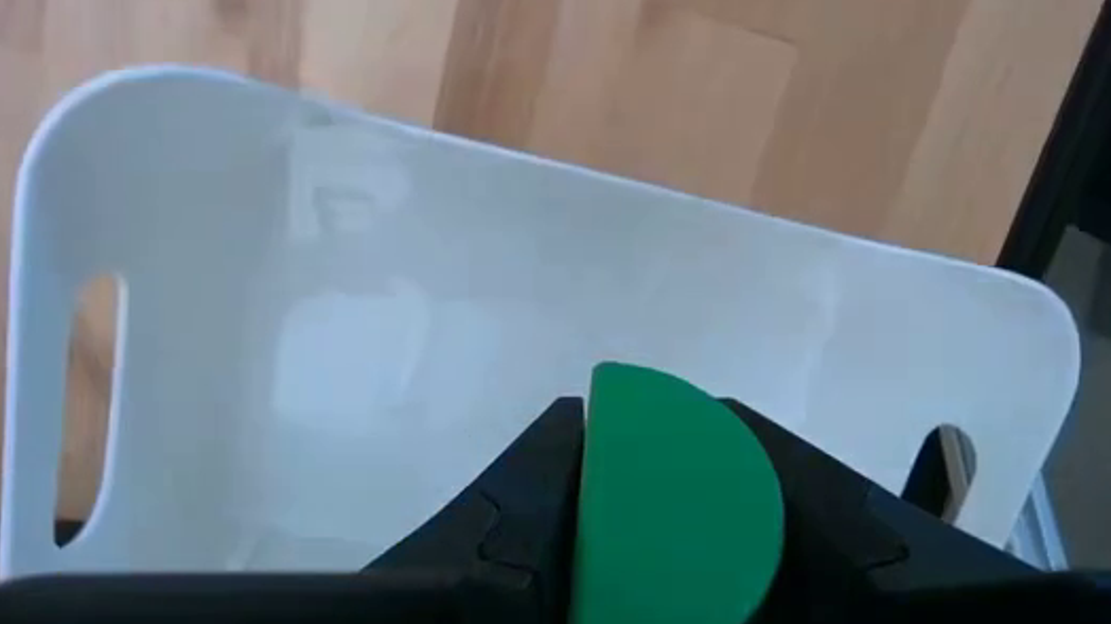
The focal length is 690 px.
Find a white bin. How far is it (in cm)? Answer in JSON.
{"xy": [389, 274], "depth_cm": 19.4}
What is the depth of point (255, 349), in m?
0.193
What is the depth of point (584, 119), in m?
0.190
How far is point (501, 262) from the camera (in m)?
0.198
